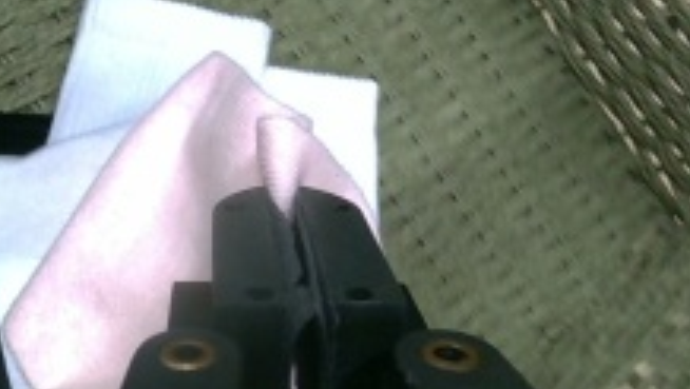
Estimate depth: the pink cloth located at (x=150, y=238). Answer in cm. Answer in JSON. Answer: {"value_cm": 14.7}
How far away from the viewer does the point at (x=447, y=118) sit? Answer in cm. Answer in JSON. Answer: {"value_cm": 30.3}
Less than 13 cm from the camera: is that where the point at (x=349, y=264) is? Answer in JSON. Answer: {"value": true}
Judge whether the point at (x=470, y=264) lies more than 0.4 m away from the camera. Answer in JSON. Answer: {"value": false}
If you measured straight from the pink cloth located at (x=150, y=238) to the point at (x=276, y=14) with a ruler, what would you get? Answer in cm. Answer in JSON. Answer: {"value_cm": 15.9}
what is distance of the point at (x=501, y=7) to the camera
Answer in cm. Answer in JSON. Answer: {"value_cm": 32.7}
